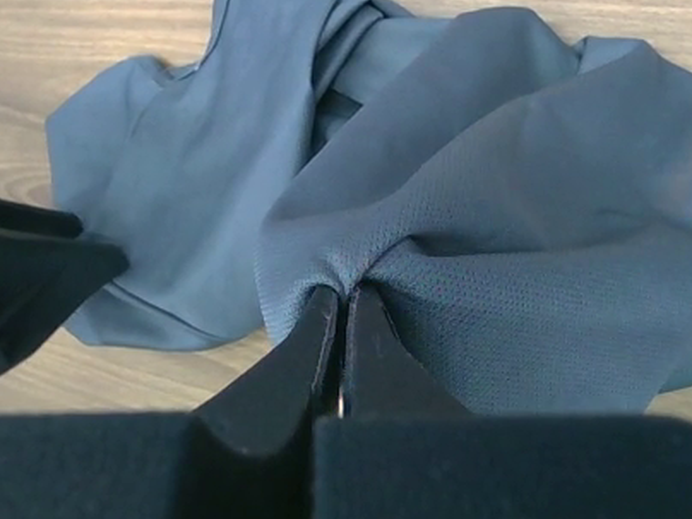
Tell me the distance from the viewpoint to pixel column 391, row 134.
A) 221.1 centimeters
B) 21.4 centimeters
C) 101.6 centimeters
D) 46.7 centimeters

B

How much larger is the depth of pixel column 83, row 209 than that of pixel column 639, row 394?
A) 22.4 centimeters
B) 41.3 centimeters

A

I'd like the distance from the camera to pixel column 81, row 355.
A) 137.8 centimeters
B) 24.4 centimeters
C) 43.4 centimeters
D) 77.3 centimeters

C

